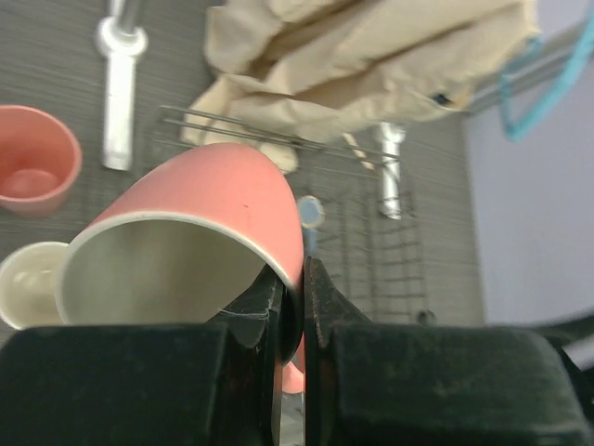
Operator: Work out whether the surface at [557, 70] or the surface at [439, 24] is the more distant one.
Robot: the surface at [557, 70]
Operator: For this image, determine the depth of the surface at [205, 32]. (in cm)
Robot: around 57.9 centimeters
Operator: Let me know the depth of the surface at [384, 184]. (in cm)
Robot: around 70.8 centimeters
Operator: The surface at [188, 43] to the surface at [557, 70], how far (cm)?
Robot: around 77.5 centimeters
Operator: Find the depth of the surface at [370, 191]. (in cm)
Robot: around 70.1 centimeters
